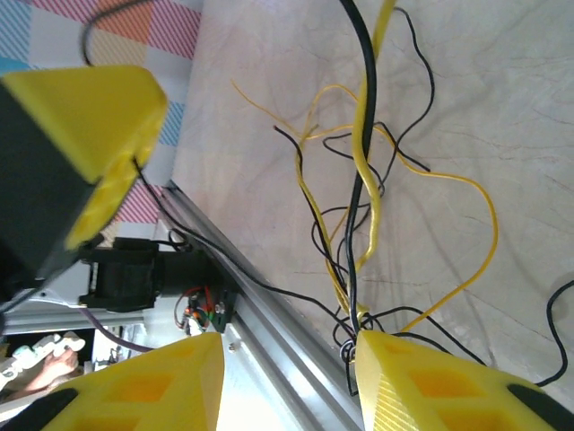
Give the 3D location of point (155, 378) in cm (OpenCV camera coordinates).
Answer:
(-2.6, 3.3, 7.2)

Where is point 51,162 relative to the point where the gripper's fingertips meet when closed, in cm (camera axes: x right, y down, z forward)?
(-6.5, -5.0, 0.4)

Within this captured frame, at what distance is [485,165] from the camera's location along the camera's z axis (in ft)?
0.62

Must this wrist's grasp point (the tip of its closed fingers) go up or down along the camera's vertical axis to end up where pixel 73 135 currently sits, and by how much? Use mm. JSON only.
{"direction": "up", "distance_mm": 57}

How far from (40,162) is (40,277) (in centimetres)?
3.7

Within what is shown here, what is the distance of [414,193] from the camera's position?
0.735 feet

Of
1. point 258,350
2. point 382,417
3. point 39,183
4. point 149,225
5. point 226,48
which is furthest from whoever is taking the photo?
point 149,225

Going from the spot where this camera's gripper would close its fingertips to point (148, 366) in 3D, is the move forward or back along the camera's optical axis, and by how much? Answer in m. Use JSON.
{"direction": "back", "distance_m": 0.020}

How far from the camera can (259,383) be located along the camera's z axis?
35.8cm

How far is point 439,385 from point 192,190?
1.811 feet

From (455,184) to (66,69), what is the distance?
192 mm

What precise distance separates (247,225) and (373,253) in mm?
194

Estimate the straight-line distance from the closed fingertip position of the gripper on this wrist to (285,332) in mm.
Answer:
246

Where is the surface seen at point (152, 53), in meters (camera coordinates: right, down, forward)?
(-0.246, -0.307, 0.658)

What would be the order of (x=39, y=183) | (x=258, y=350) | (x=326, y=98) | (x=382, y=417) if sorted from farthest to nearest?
1. (x=258, y=350)
2. (x=326, y=98)
3. (x=39, y=183)
4. (x=382, y=417)

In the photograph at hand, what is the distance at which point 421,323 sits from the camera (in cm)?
21.2

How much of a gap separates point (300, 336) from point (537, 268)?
0.20 m

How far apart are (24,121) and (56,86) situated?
13 millimetres

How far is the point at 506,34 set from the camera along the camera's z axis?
185 millimetres

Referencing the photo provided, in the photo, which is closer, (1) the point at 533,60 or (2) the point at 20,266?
(2) the point at 20,266

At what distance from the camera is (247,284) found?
1.310 ft

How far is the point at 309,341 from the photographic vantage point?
0.30 m

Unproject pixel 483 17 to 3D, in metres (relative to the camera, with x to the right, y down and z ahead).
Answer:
(0.113, -0.112, 0.196)

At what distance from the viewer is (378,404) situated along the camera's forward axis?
71 mm

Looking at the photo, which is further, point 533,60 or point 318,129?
point 318,129

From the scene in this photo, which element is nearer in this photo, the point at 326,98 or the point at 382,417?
the point at 382,417

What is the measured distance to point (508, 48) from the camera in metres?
0.18
